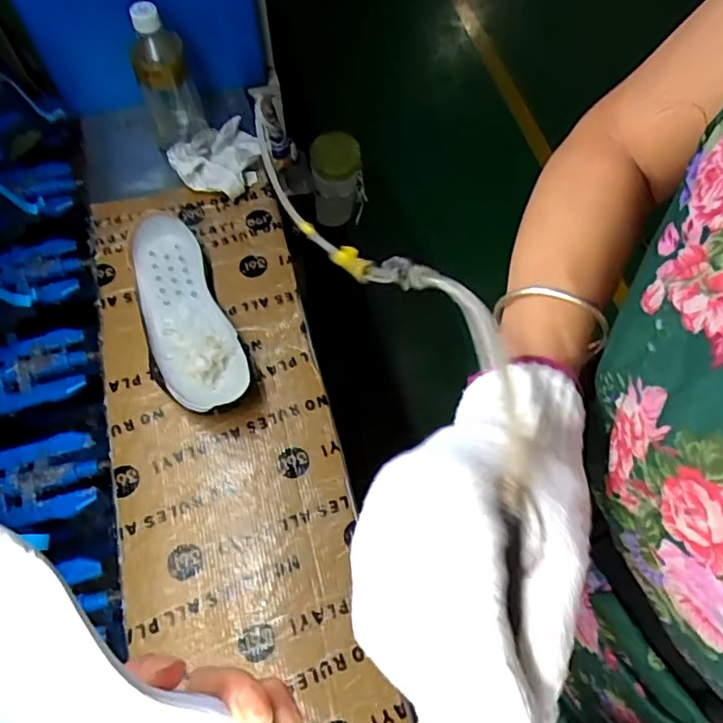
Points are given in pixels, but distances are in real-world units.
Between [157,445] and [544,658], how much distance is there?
1.621ft

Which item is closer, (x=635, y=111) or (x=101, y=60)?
(x=635, y=111)

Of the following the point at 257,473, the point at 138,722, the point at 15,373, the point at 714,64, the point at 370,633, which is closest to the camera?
the point at 138,722

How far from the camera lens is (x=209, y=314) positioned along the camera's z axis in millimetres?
649

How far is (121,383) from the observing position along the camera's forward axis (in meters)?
0.636

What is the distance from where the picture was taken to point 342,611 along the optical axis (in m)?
0.546

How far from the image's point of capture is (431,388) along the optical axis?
112.9 cm

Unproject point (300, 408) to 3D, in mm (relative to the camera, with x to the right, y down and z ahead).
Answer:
(-66, 51, 633)

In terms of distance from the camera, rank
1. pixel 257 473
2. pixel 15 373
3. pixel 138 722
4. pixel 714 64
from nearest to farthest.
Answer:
pixel 138 722 → pixel 714 64 → pixel 257 473 → pixel 15 373

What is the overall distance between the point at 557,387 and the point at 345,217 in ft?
2.239

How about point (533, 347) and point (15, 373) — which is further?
point (15, 373)

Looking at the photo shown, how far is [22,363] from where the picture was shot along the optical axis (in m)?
0.678

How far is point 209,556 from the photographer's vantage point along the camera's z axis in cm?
56.3

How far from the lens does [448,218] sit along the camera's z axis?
5.683ft

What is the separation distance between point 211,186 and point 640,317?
0.596m

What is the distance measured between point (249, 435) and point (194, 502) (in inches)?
3.42

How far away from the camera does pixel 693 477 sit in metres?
0.210

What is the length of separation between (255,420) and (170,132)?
0.411 meters

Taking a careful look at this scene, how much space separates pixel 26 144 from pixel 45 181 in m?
0.056

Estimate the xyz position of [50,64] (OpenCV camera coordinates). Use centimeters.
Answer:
(-40.0, -38.1, 75.7)

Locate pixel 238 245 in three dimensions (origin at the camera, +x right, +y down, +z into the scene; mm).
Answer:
(-150, -141, 714)

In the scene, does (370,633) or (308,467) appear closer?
(370,633)

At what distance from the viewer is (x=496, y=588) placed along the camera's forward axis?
188 millimetres
